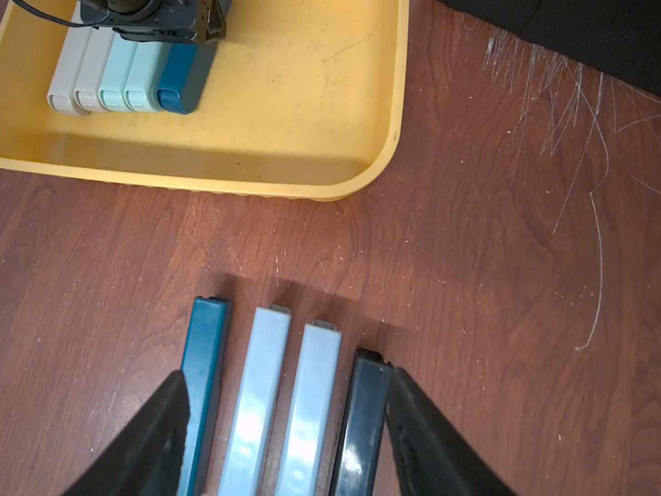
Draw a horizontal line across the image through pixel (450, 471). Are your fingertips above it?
yes
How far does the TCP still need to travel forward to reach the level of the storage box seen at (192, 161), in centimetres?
22.8 centimetres
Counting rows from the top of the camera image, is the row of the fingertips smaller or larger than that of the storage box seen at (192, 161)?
larger
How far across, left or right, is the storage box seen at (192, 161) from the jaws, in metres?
0.100 metres to the left
